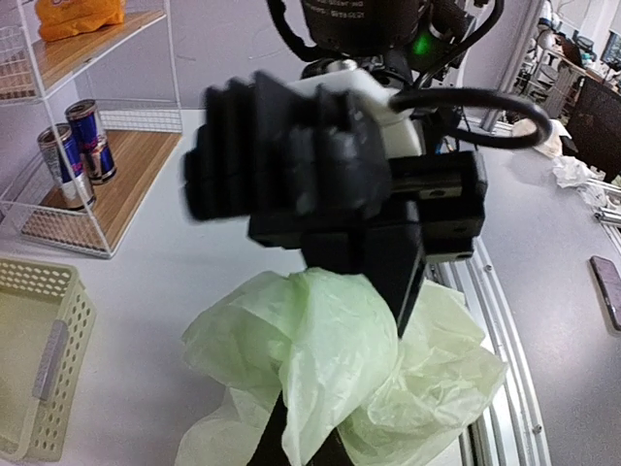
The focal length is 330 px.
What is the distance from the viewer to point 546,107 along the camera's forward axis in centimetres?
231.7

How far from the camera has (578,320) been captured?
38.2cm

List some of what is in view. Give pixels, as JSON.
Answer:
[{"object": "bunched film", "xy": [334, 359]}]

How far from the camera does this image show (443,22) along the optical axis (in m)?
0.170

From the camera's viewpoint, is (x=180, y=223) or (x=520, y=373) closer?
(x=520, y=373)

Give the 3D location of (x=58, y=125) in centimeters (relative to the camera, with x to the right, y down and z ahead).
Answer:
(-33.6, -14.1, 35.9)

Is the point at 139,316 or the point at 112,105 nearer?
the point at 139,316

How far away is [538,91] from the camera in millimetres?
2420

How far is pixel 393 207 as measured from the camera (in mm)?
116

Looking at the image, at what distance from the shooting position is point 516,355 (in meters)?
0.344

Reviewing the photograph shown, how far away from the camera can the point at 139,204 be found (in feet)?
1.534

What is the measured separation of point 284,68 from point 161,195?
0.385 m

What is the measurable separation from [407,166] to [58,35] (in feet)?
1.641

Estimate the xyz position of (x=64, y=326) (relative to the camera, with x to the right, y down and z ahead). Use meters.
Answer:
(-0.229, 0.096, 0.253)

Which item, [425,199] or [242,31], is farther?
[242,31]

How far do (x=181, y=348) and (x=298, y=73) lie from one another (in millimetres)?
587

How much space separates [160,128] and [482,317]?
65.9 centimetres

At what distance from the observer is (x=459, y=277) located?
16.79 inches
